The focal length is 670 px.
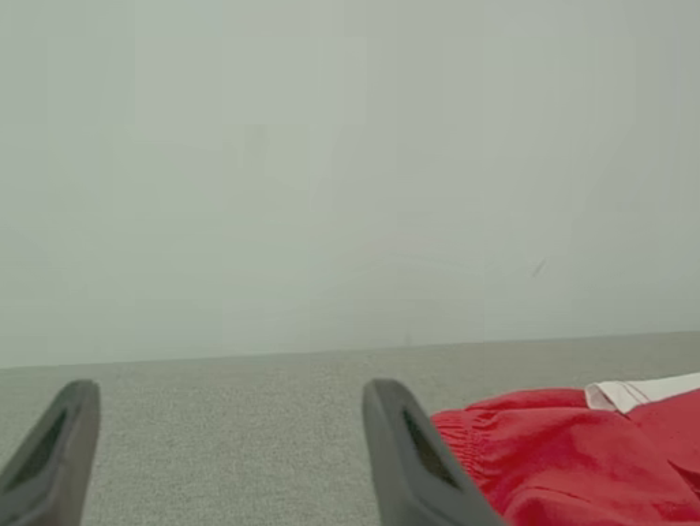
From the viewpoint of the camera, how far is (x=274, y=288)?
1.965 ft

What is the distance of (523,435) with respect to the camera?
0.283 m

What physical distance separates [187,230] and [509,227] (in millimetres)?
283

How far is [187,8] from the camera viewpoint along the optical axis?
1.710ft

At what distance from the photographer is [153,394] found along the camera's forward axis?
38.4 cm

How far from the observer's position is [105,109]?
52.5cm

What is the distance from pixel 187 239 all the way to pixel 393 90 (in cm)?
20.8

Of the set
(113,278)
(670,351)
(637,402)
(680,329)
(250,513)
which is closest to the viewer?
(250,513)

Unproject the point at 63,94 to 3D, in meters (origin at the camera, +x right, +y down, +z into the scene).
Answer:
(-0.227, -0.135, 0.515)

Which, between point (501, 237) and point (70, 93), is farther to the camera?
point (501, 237)

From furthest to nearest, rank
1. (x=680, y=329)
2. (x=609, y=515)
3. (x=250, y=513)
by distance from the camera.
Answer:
1. (x=680, y=329)
2. (x=250, y=513)
3. (x=609, y=515)

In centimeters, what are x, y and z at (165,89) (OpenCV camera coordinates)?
(-14.7, -13.9, 53.3)

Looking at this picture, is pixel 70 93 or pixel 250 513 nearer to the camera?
pixel 250 513

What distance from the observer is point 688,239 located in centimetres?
67.4

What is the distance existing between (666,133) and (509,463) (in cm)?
45.4

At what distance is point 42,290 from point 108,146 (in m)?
0.139

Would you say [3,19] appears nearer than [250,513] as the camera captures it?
No

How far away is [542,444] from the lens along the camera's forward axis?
0.937 feet

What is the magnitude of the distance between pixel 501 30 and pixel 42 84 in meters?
0.366

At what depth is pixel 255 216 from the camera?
1.893 feet

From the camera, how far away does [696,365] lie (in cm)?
45.6

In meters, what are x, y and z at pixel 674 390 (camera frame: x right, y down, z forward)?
(0.142, 0.058, 0.324)
